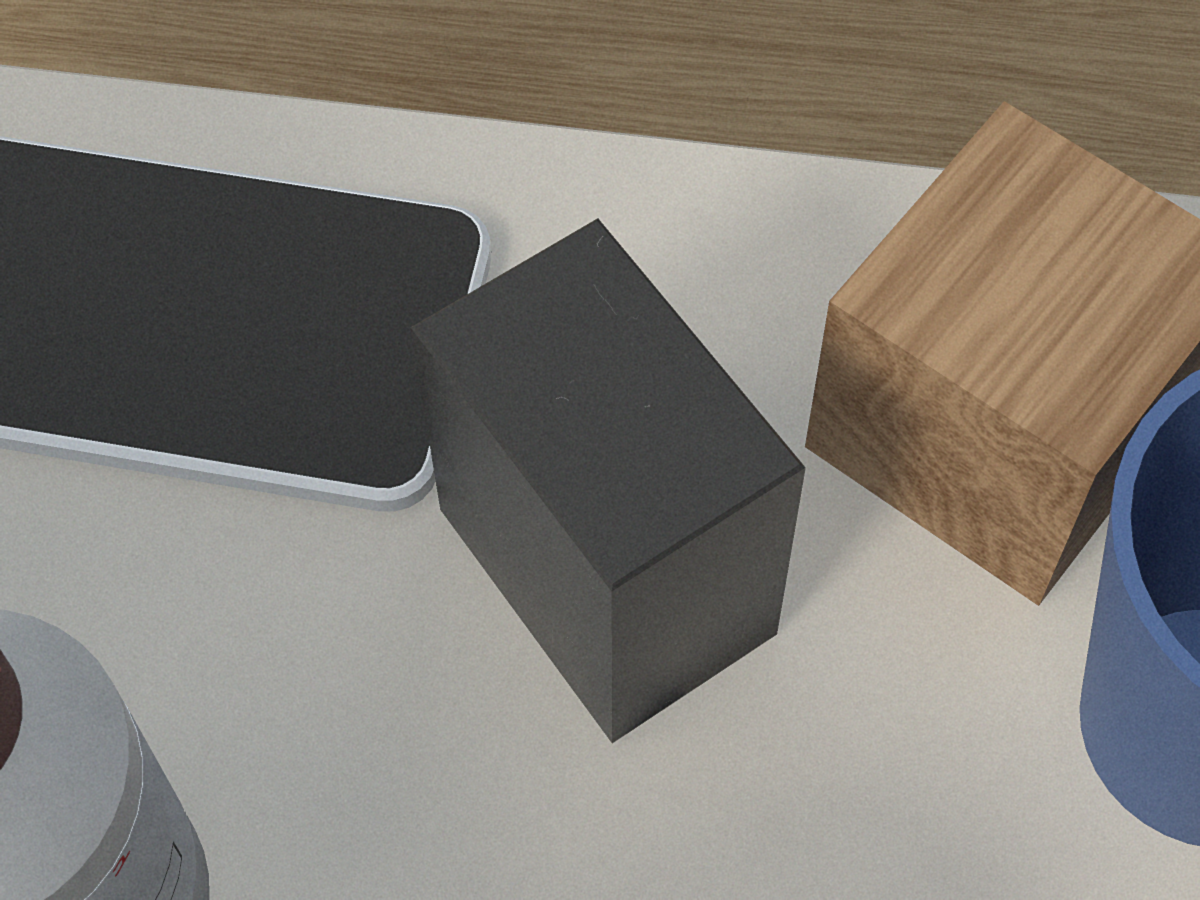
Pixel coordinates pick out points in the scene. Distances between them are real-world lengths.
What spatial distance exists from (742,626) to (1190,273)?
0.343 feet

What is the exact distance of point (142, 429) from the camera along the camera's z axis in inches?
17.15

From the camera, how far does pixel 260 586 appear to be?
0.428m

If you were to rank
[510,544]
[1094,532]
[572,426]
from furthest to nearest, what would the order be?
[1094,532] > [510,544] > [572,426]

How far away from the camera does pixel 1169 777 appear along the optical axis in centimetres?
37.3

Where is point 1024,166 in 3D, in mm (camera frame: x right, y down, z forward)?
(80, -53, 405)

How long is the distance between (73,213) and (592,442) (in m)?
0.157

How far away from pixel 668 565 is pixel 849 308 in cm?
6.6

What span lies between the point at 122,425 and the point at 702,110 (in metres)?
0.891

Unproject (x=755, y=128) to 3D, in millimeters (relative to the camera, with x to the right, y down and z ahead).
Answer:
(92, -191, 1284)

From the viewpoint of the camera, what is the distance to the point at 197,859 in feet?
1.279

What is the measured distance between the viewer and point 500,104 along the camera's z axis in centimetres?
129.3

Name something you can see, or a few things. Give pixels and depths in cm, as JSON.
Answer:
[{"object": "box", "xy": [608, 476], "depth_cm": 35.7}]

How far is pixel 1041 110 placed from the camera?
50.73 inches

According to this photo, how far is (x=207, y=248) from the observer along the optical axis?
45.6 cm

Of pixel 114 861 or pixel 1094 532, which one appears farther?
pixel 1094 532

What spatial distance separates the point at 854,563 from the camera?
1.411 ft

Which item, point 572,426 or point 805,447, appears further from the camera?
point 805,447
